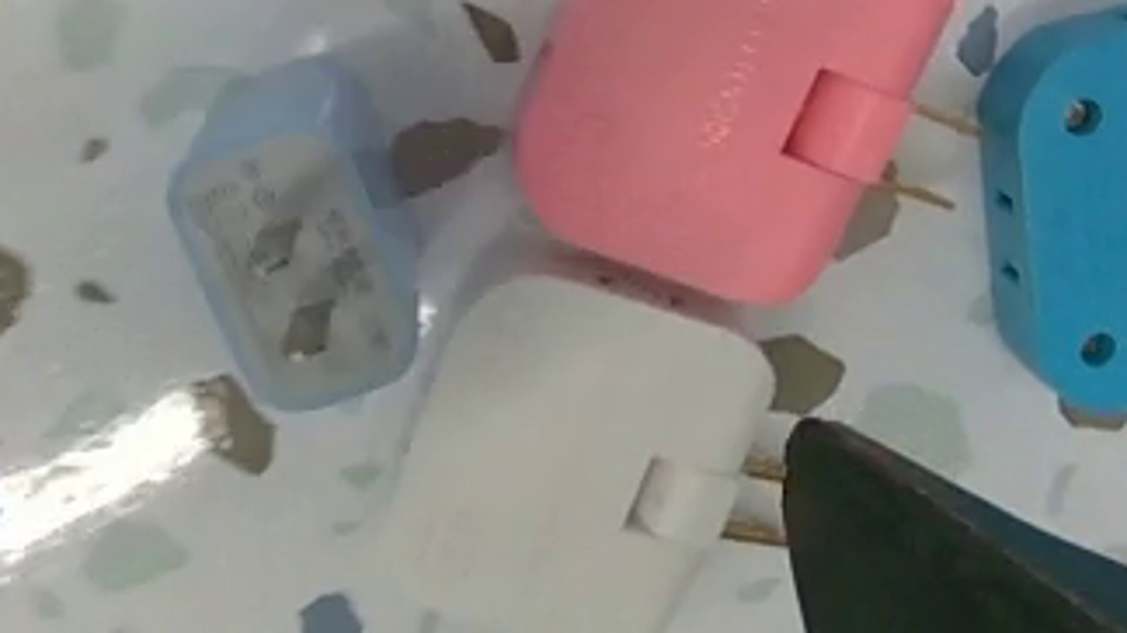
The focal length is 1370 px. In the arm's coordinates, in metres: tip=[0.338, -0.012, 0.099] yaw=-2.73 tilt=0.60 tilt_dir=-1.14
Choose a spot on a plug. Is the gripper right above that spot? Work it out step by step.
Plug: at (756, 12)
Spot straight below the gripper: (395, 317)
Offset right in the image ≈ 0.055 m
Offset up in the image ≈ 0.043 m
Image right, in the arm's axes = (cos(yaw), sin(yaw)) = (cos(-2.73), sin(-2.73)) = (-0.916, -0.400)
Image up, in the arm's axes = (-sin(yaw), cos(yaw)) = (0.400, -0.916)
Move = offset right × image right + offset up × image up = 0.055 × (-0.916, -0.400) + 0.043 × (0.400, -0.916) = (-0.033, -0.061) m
Goal = tip + move = (0.338, -0.012) + (-0.033, -0.061) = (0.305, -0.073) m
Distance to move = √((-0.033)² + (-0.061)²) = 0.069 m
Lined up (within 0.02 m)? 0.069 ≥ 0.02, so no
